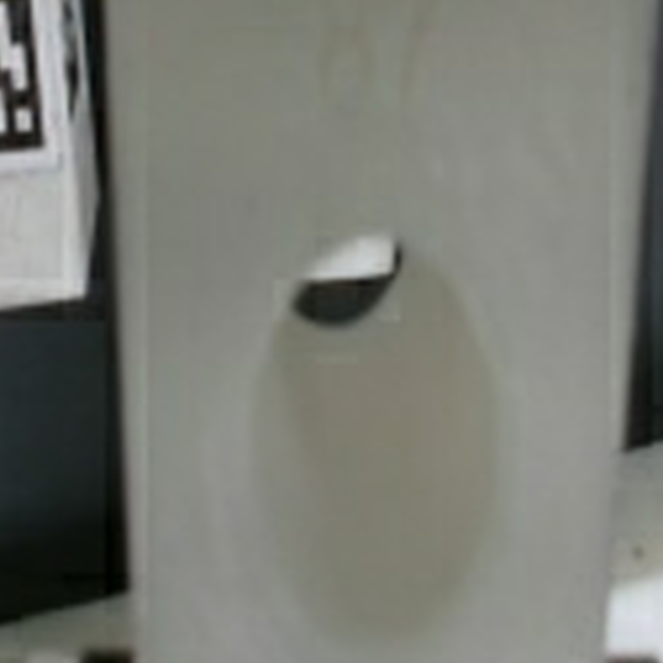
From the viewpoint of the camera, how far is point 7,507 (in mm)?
222

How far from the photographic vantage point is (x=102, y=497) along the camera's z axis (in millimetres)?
224

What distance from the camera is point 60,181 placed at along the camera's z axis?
168mm

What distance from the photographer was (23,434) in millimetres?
217

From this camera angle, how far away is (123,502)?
0.741ft

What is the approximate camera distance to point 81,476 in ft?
0.728

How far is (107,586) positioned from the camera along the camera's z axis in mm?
232

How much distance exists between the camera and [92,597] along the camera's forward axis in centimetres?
23.3
